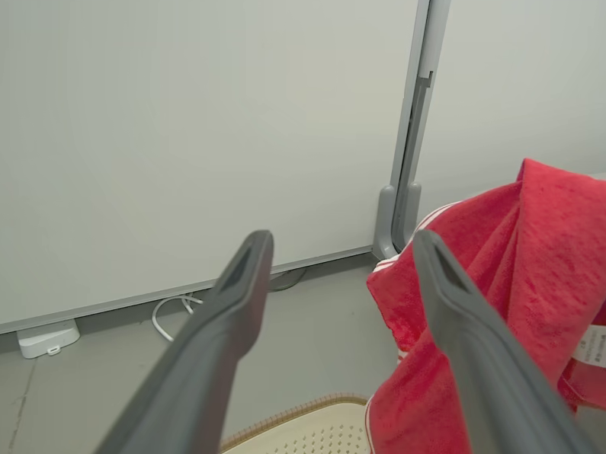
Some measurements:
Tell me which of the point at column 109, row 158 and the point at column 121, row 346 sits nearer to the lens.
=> point at column 109, row 158
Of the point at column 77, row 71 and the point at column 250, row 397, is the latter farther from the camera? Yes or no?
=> yes
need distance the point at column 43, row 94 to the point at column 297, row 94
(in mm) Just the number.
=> 380
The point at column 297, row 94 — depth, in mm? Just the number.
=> 679
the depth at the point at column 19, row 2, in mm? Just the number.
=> 497
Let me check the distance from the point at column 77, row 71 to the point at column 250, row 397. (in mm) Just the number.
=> 569
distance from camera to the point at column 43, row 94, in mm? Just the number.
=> 555
